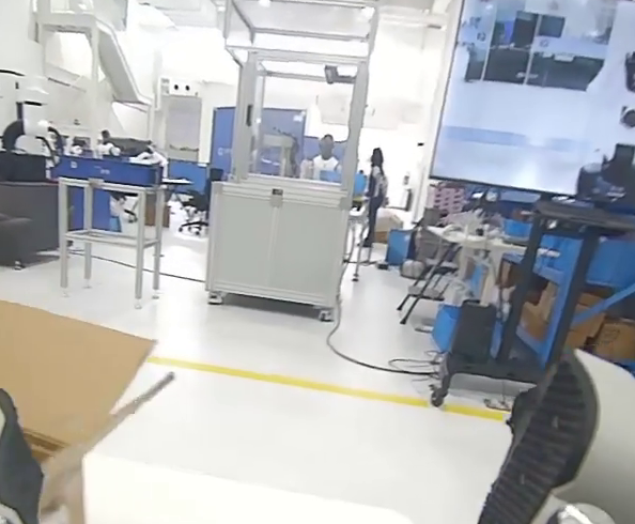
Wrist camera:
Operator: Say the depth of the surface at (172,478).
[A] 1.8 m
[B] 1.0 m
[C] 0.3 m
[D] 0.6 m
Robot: [D]
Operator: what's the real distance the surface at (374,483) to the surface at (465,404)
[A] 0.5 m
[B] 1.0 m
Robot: [B]
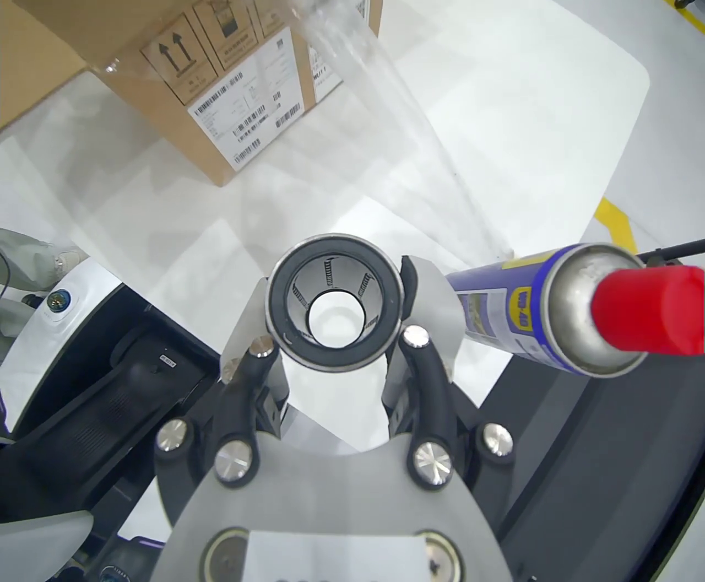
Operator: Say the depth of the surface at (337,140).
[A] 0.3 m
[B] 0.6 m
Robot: [A]
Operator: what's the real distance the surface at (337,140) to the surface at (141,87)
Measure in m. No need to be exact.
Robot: 0.2 m
